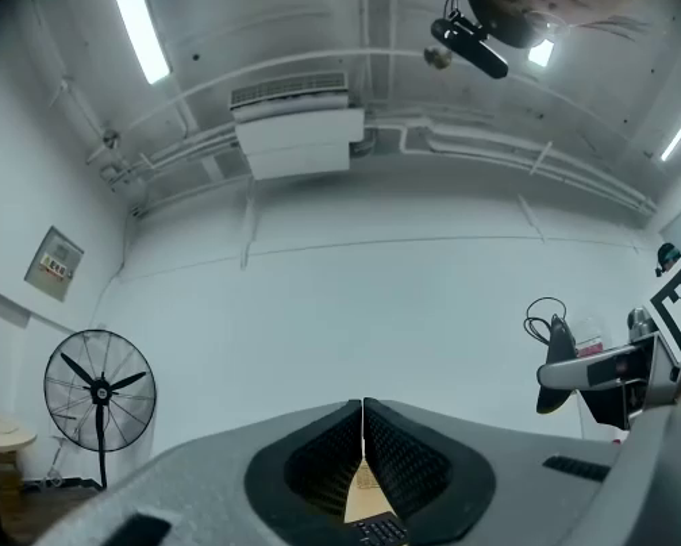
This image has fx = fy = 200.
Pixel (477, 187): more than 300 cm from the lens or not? no
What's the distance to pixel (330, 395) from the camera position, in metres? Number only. 0.960
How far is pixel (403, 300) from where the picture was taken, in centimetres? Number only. 121.7
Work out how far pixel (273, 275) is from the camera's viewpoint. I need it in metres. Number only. 1.389
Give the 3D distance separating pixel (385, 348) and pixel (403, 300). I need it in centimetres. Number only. 32.0
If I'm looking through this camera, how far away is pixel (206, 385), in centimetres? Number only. 101.8
